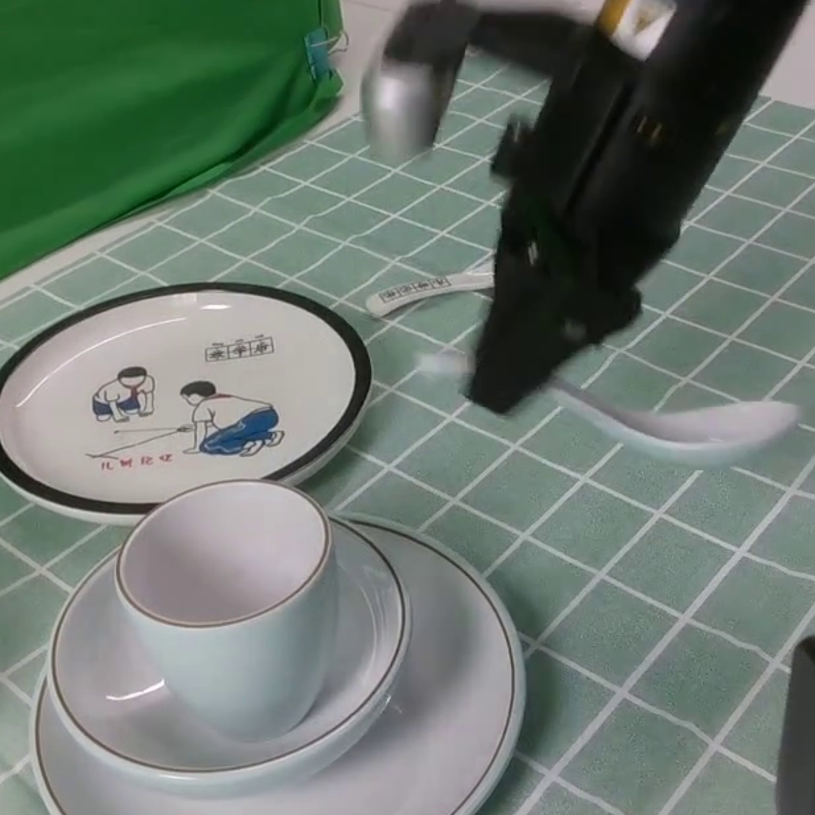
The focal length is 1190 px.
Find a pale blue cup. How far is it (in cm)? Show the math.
Pixel: (227, 556)
Edges: (221, 484), (234, 737)
Size in pixels = √((234 - 221)² + (737 - 484)²) = 253 px
Physical size ≈ 8.8 cm
Distance = focal length · physical size / size in pixels = 1190 · 8.8 / 253 = 41.4 cm
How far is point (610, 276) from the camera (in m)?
0.40
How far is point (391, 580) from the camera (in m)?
0.44
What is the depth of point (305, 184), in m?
0.81
